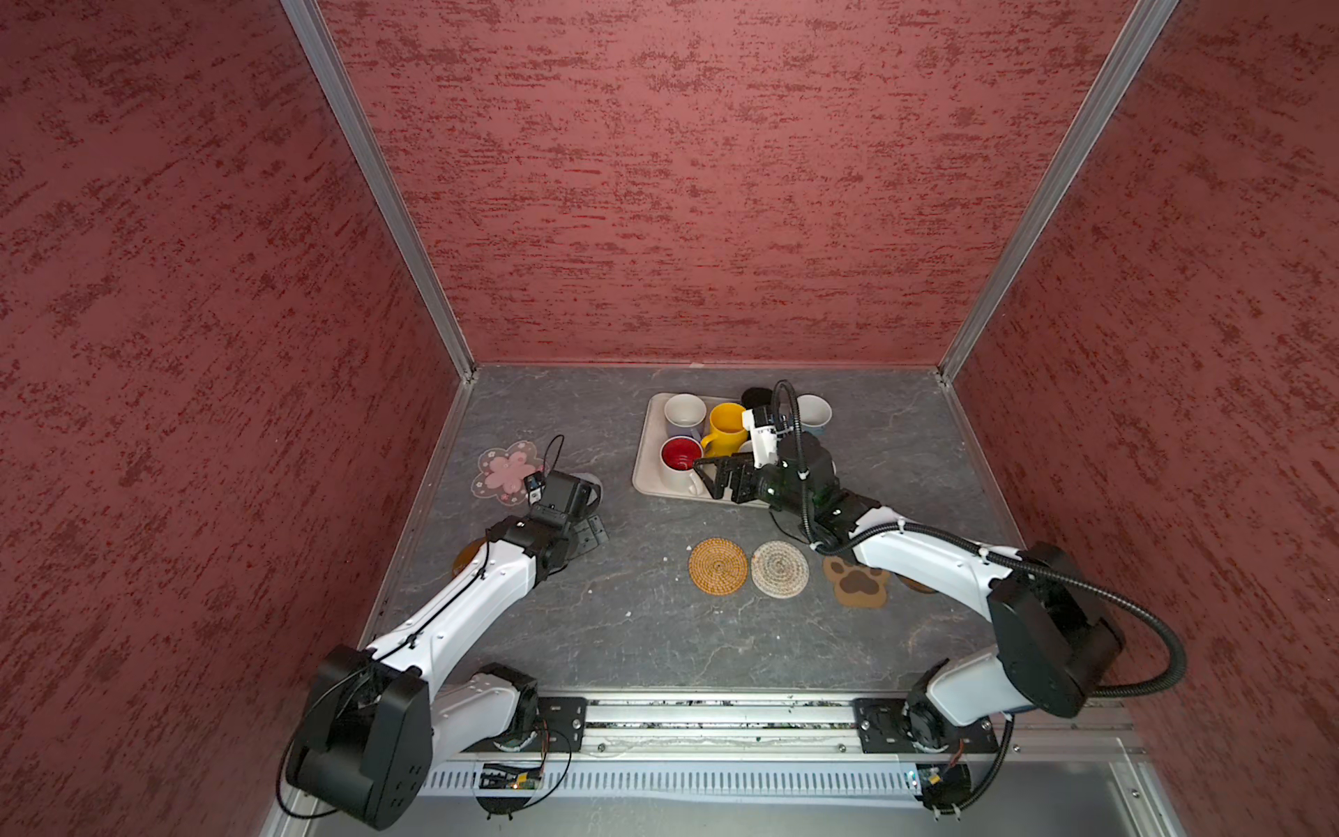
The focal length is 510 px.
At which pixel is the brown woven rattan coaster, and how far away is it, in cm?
(718, 566), 91.8 cm
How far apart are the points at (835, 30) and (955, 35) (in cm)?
17.9
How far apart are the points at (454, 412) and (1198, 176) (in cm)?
138.1
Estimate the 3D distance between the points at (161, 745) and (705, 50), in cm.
109.9
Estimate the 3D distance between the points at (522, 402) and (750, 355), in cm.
55.9
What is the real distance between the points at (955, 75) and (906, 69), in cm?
8.1
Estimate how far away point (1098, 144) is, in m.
0.828
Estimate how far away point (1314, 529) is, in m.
0.541
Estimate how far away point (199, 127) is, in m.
0.585
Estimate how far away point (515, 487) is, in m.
1.026
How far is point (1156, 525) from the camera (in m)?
0.723
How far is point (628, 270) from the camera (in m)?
1.057
